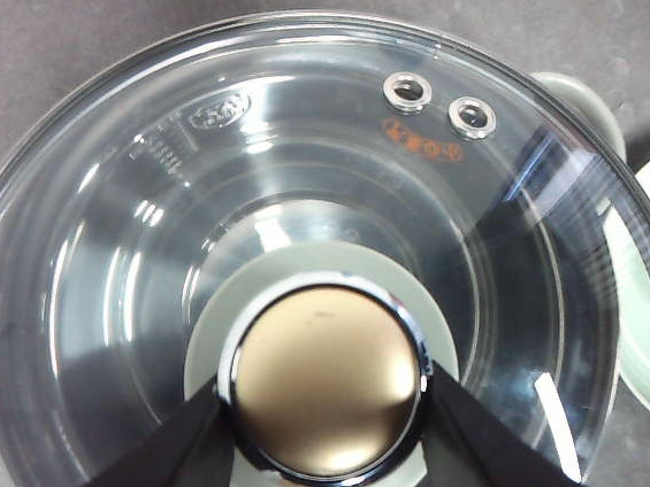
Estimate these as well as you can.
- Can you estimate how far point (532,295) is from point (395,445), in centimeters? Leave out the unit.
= 14.7
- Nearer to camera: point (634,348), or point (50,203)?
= point (50,203)
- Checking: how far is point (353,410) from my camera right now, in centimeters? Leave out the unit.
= 10.8
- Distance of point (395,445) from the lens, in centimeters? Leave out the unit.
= 10.7
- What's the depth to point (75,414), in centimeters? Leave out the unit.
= 20.3
